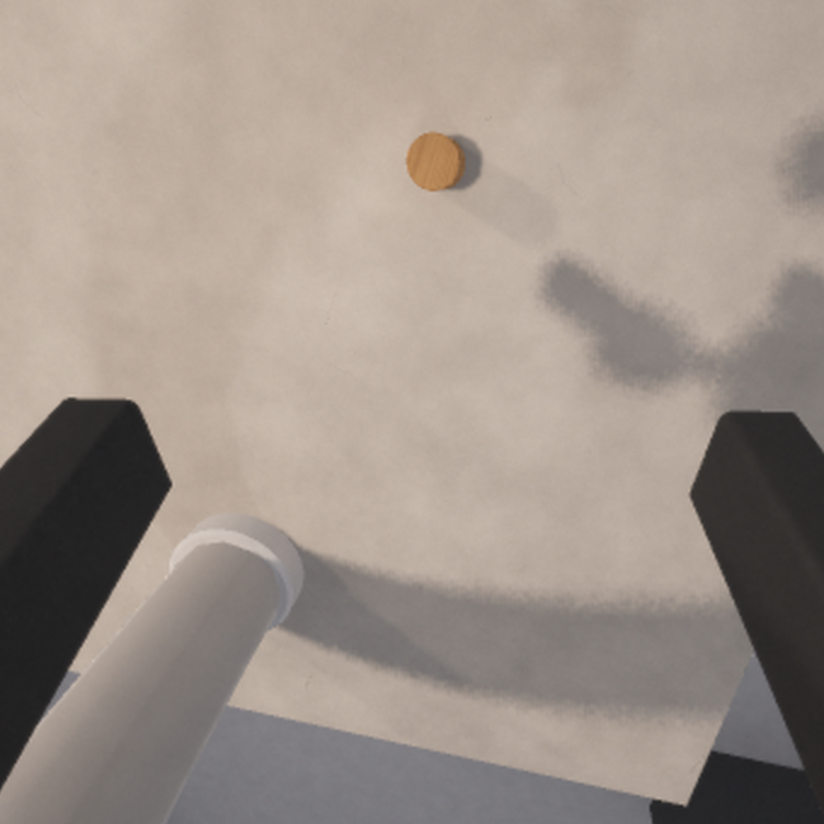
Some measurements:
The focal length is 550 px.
From the wrist camera, does point (x=168, y=23) show up left or right of the gripper?
Hmm, left.
sideways offset point (x=694, y=30) vs gripper
Roughly 4.5 in right.
What's the along-axis gap between the gripper tips and the cylinder?
Around 8.1 in to go.
